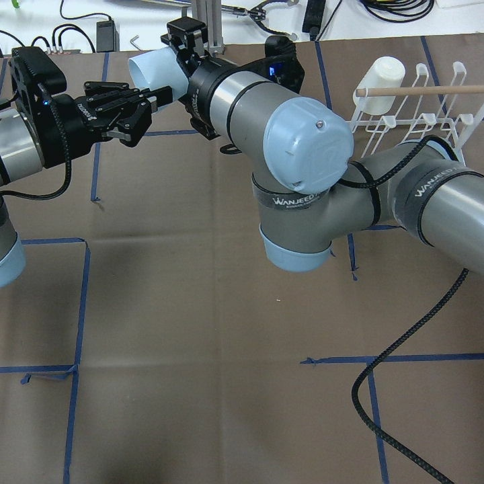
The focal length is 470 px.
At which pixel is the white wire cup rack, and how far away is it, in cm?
(460, 99), 98.3 cm
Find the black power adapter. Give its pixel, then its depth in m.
(107, 37), 1.201 m
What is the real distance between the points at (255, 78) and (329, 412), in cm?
53.2
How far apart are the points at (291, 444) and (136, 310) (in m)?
0.34
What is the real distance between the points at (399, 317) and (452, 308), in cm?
9.0
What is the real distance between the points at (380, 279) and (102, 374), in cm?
50.9
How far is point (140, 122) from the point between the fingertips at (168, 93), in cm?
8.2
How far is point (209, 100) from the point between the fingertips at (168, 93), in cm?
11.9
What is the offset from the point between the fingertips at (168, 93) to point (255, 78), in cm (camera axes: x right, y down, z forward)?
9.9, 3.0, -13.9
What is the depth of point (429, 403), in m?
0.74
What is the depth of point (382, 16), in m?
1.21
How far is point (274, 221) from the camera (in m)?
0.48
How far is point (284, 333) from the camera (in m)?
0.80
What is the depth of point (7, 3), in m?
1.29
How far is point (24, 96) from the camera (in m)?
0.49
